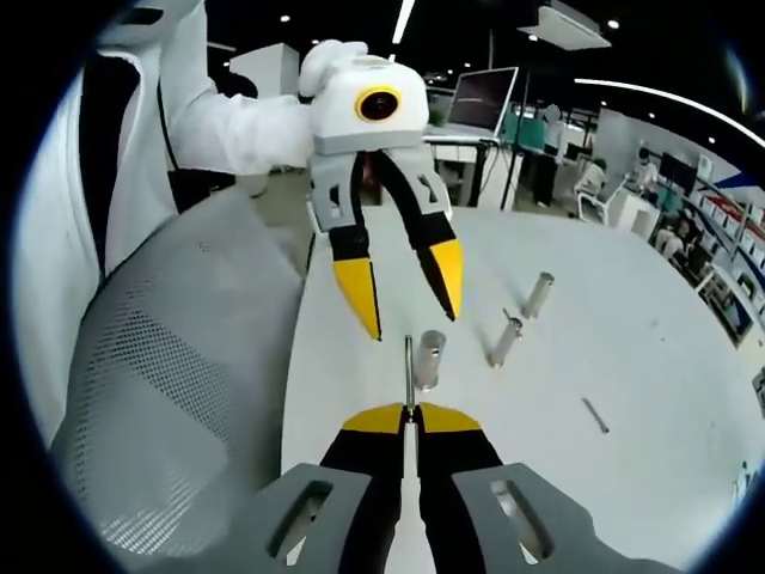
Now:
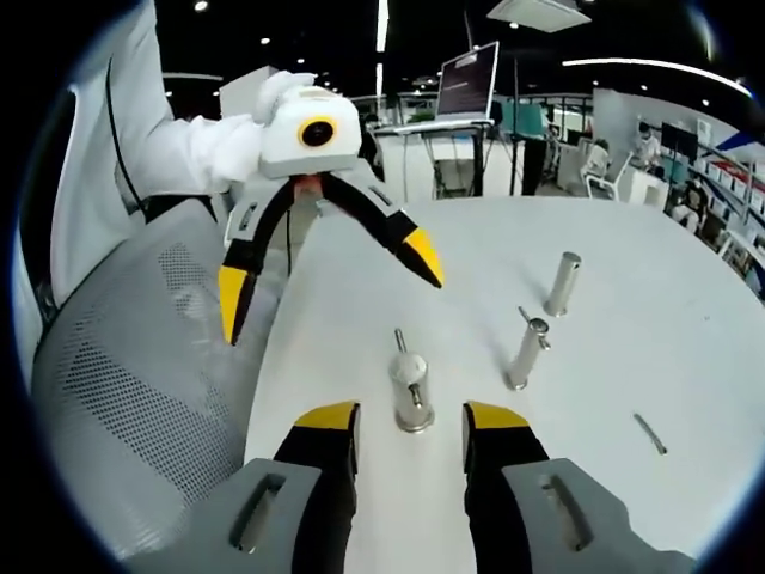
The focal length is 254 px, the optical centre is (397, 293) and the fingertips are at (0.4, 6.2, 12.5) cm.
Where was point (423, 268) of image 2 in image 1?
[439, 283]
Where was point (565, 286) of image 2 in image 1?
[539, 298]
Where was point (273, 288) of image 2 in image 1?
[298, 270]
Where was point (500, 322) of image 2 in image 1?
[485, 316]
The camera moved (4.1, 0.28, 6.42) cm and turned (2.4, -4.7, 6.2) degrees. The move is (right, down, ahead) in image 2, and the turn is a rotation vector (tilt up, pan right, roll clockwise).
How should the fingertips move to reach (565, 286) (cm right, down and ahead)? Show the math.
In image 1: (539, 298)
Lens distortion: too large to triangulate
Estimated depth ≈ 19.7 cm
Right of the camera ≈ 15.5 cm
Down from the camera ≈ -0.6 cm
From the fingertips = (right, down, depth) - fingertips = (15.5, -0.6, 19.7) - (0.4, 6.2, 12.5) = (15.1, -6.8, 7.2) cm
Is that point where the fingertips would close? no
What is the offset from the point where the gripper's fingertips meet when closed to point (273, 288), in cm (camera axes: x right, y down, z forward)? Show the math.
In image 1: (298, 270)
Lens distortion: too large to triangulate
Estimated depth ≈ 29.0 cm
Right of the camera ≈ -15.5 cm
Down from the camera ≈ -0.6 cm
From the fingertips = (right, down, depth) - fingertips = (-15.5, -0.6, 29.0) - (0.4, 6.2, 12.5) = (-15.9, -6.8, 16.5) cm
Is that point where the fingertips would close? no
